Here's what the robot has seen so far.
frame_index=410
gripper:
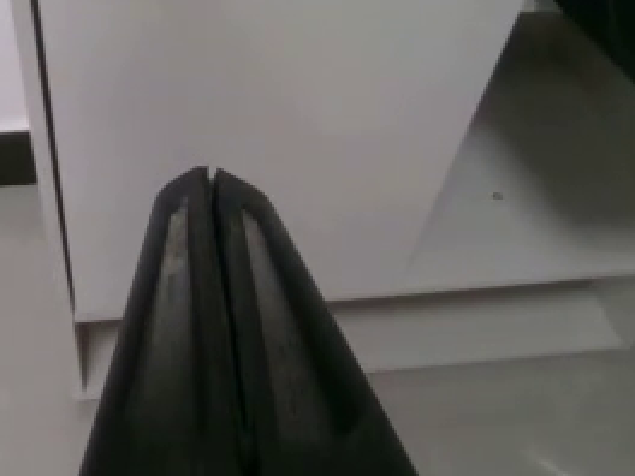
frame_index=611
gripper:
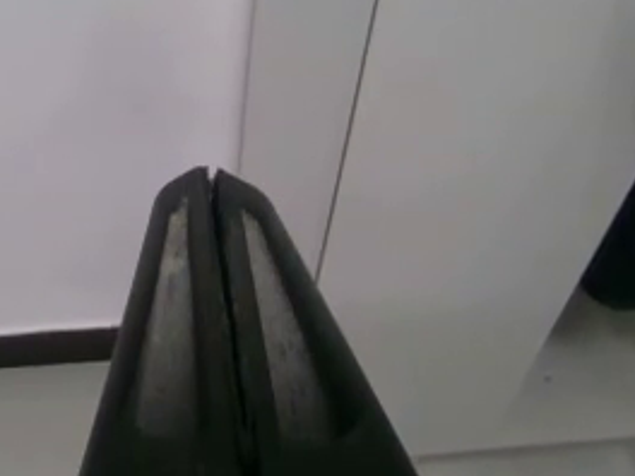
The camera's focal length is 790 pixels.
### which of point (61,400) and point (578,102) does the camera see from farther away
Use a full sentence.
Checking point (61,400) against point (578,102), the farther from the camera turns out to be point (61,400).

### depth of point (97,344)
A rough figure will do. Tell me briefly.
The image puts point (97,344) at a depth of 111 cm.

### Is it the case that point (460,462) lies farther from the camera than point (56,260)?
Yes.

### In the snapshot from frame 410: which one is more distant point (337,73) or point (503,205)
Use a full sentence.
Comparing how far point (337,73) and point (503,205) are from the camera, the farther is point (503,205).

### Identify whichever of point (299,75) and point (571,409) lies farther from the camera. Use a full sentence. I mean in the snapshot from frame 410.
Depth comparison of point (299,75) and point (571,409): the farther is point (571,409).

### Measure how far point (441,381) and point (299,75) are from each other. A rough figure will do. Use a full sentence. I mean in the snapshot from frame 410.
The vector from point (441,381) to point (299,75) has a length of 43 cm.

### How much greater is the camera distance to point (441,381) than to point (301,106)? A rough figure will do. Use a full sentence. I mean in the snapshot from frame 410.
The difference in camera distance, point (441,381) minus point (301,106), is 33 cm.

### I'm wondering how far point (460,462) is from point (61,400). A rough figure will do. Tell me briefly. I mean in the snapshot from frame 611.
The distance separating point (61,400) and point (460,462) is roughly 58 cm.

